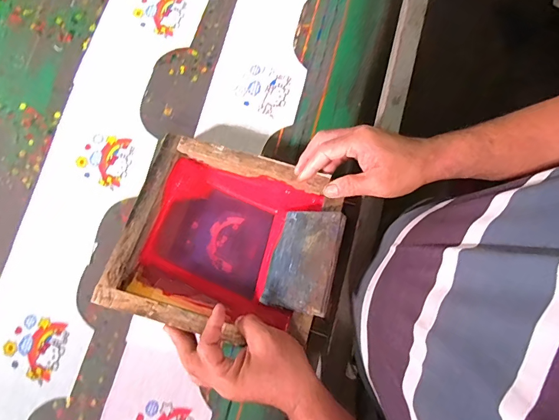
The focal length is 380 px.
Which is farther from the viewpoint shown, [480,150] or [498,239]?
[480,150]

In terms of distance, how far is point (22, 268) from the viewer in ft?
1.730

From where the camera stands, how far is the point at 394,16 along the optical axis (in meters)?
0.601

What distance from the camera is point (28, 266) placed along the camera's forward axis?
529 millimetres

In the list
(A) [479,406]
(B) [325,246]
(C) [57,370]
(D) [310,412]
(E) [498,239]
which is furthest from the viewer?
(C) [57,370]

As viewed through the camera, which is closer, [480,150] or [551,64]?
[480,150]

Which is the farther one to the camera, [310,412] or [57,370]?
[57,370]

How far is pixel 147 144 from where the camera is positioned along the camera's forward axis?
55.9 cm

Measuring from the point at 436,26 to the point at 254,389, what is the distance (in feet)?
6.291

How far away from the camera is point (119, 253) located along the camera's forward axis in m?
0.460

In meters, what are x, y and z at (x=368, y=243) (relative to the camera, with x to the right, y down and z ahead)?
(0.125, 0.047, 0.533)

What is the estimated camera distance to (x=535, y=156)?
1.286 ft

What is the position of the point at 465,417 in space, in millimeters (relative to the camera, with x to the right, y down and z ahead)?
(131, 146, 266)

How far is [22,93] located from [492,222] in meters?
0.654

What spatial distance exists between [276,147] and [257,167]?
79 mm

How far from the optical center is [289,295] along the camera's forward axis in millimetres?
455

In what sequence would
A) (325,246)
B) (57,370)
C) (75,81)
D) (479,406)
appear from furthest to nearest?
(75,81) > (57,370) > (325,246) > (479,406)

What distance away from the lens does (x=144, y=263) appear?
49.6 cm

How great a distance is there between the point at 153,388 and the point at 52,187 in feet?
1.044

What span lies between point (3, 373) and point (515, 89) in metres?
2.179

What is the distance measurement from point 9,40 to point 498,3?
1.772 metres

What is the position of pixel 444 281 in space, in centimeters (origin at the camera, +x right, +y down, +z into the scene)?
(14.4, 6.2, 32.9)

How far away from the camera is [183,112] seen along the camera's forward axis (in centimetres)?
57.4
